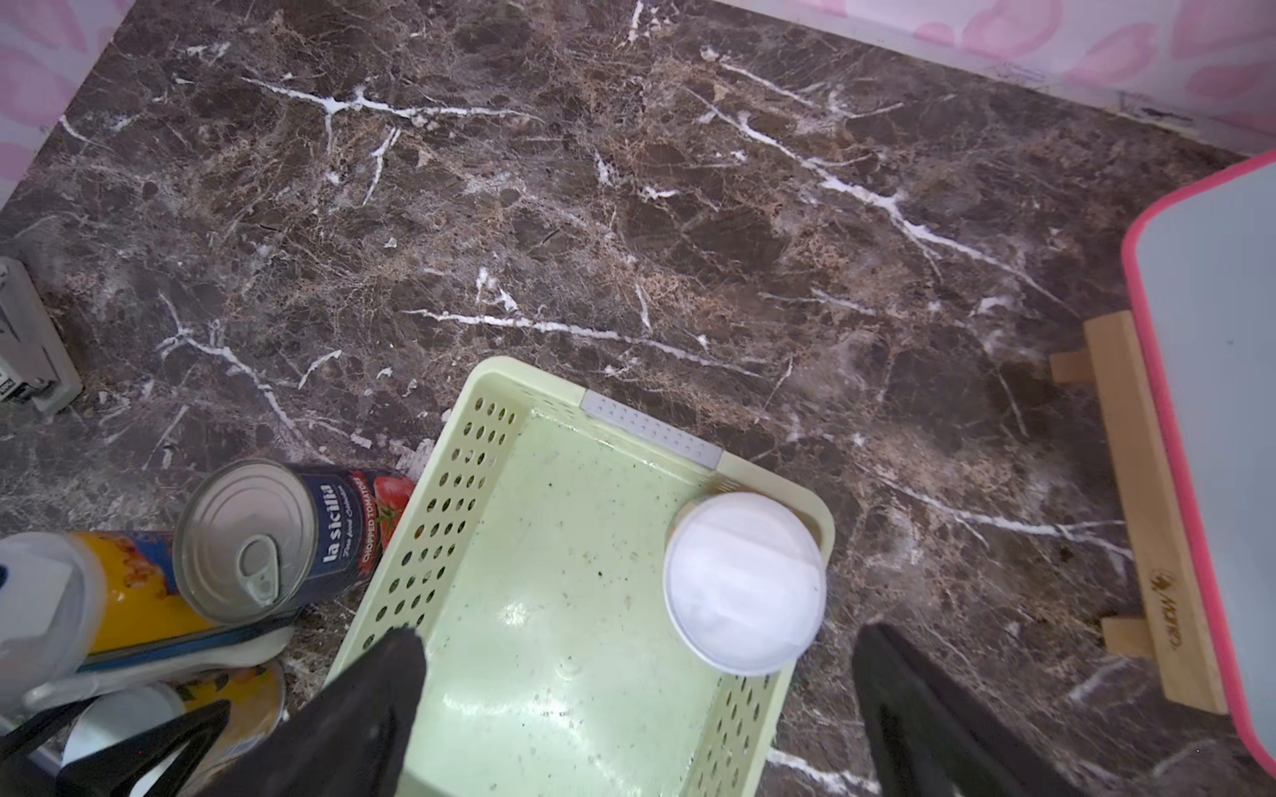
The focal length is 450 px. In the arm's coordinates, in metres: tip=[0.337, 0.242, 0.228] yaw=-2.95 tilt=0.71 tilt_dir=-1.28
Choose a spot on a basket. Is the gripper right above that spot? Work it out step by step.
Basket: pixel (569, 699)
Spot straight below the gripper: (661, 561)
Gap right in the picture: about -0.062 m
Gap up in the picture: about -0.081 m
Picture right, in the arm's axes = (cos(yaw), sin(yaw)) = (cos(-2.95), sin(-2.95)) = (-0.982, -0.190)
Picture up, in the arm's axes = (-sin(yaw), cos(yaw)) = (0.190, -0.982)
Move = gap right * picture right + gap up * picture up = -0.062 * (-0.982, -0.190) + (-0.081) * (0.190, -0.982) = (0.045, 0.091) m
Target = tip + move = (0.337, 0.242) + (0.045, 0.091) = (0.382, 0.333) m
Distance to move = sqrt(0.045^2 + 0.091^2) = 0.102 m
Lined up (within 0.02 m)? 0.102 >= 0.02, so no
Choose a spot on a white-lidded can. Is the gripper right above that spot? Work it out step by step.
White-lidded can: pixel (746, 588)
Spot straight below the gripper: (661, 561)
Gap right in the picture: about 0.038 m
Gap up in the picture: about 0.001 m
Picture right, in the arm's axes = (cos(yaw), sin(yaw)) = (cos(-2.95), sin(-2.95)) = (-0.982, -0.190)
Picture up, in the arm's axes = (-sin(yaw), cos(yaw)) = (0.190, -0.982)
Move = gap right * picture right + gap up * picture up = 0.038 * (-0.982, -0.190) + 0.001 * (0.190, -0.982) = (-0.037, -0.008) m
Target = tip + move = (0.337, 0.242) + (-0.037, -0.008) = (0.300, 0.234) m
Distance to move = sqrt((-0.037)^2 + (-0.008)^2) = 0.038 m
Lined up (within 0.02 m)? 0.038 >= 0.02, so no
